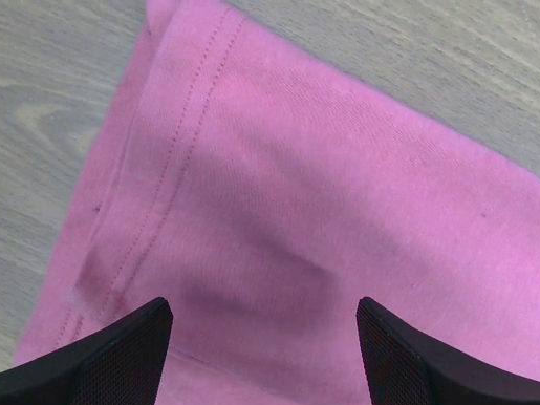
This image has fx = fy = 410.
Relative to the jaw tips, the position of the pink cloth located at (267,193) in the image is higher.
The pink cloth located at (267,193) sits 16.1 centimetres from the camera.
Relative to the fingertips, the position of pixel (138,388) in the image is lower.
